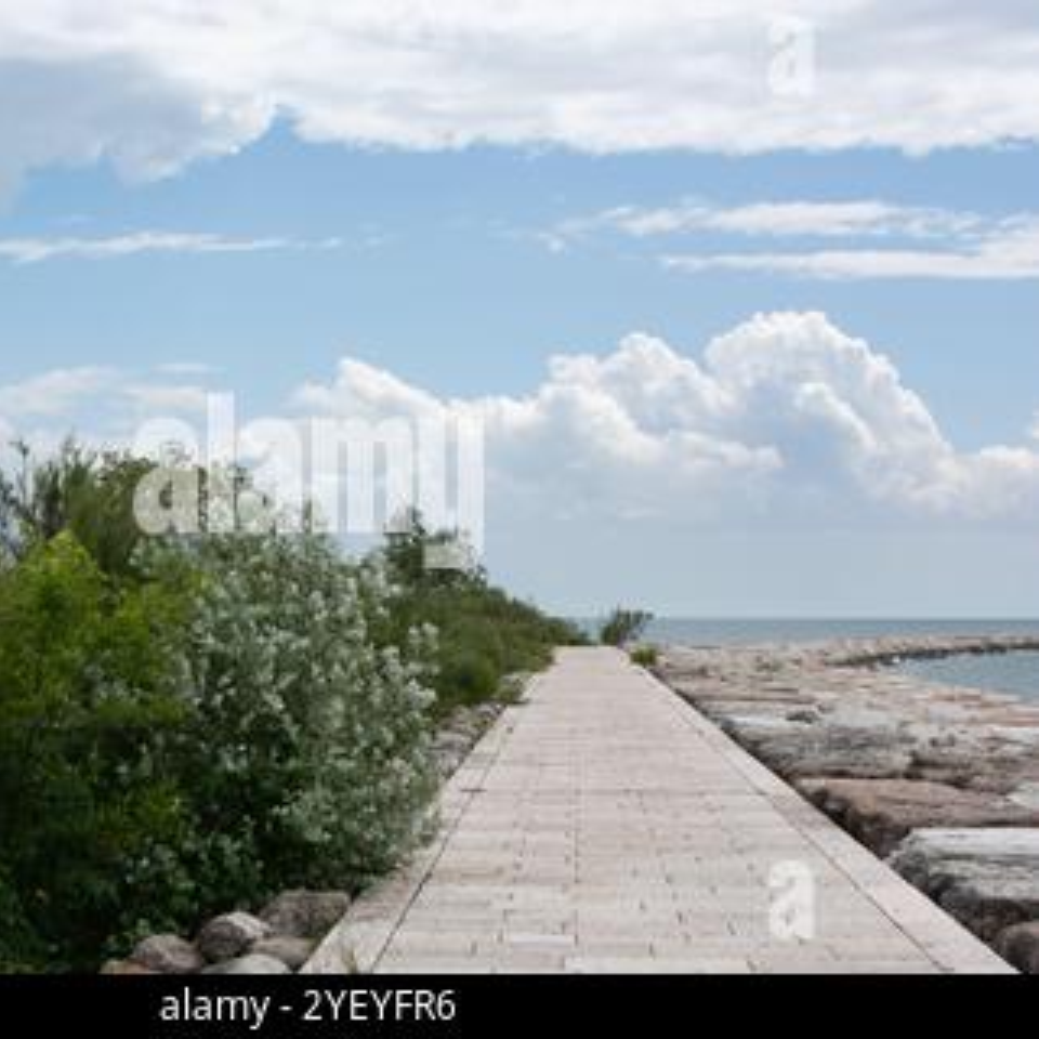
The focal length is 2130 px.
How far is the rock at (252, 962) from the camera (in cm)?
856.2
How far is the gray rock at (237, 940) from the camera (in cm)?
947.7
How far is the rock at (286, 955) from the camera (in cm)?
912.5
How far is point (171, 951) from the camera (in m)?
9.336
